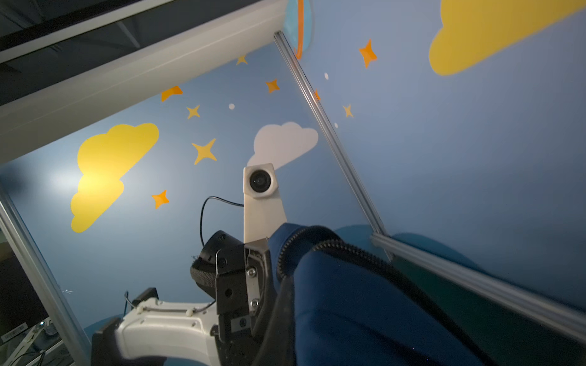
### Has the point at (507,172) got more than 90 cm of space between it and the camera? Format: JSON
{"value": false}

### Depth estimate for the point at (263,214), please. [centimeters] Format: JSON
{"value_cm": 20.7}

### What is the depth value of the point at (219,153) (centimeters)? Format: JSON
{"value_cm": 78.4}

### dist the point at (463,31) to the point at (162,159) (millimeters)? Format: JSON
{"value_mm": 856}

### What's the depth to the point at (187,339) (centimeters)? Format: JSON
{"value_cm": 30.4}

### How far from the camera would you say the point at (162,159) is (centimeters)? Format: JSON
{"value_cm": 74.7}

